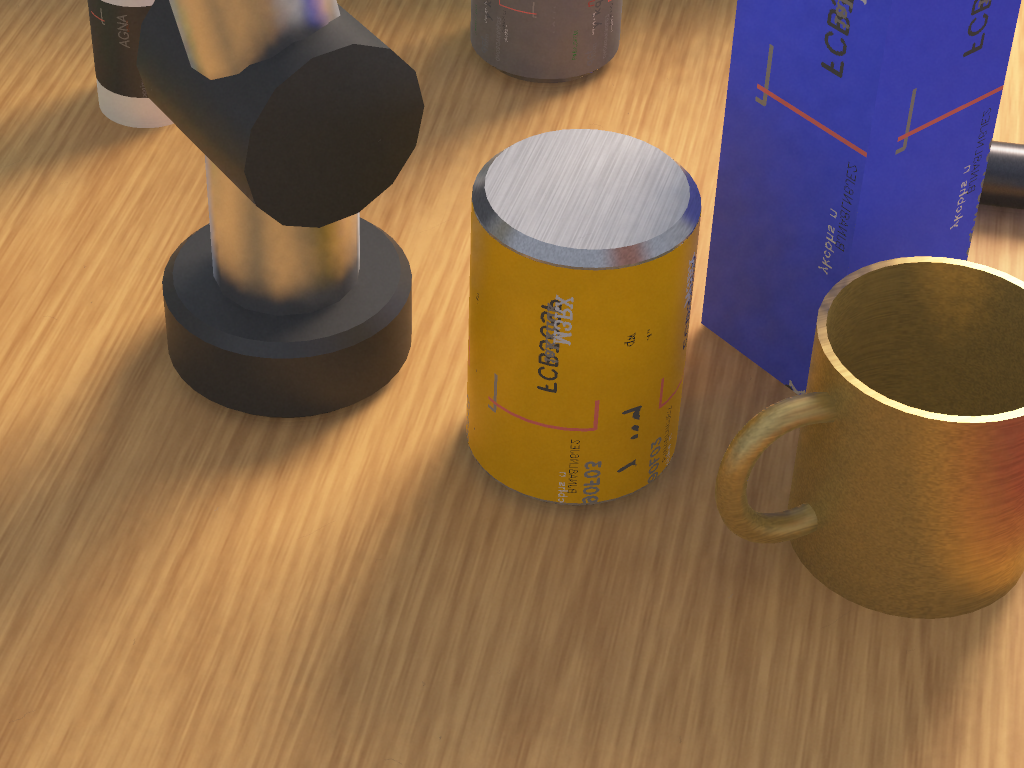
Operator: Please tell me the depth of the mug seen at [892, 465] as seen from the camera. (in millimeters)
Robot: about 682 millimetres
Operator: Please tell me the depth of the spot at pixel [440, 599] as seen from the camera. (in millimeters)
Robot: about 721 millimetres
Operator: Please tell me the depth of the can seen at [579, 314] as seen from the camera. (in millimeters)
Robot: about 696 millimetres
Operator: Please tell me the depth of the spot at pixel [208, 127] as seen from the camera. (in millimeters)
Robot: about 718 millimetres
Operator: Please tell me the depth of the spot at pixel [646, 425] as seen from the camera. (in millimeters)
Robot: about 738 millimetres
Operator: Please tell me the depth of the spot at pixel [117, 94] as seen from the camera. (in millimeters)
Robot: about 911 millimetres
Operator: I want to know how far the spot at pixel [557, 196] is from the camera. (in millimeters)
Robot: about 705 millimetres
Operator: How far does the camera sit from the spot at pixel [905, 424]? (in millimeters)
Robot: about 670 millimetres
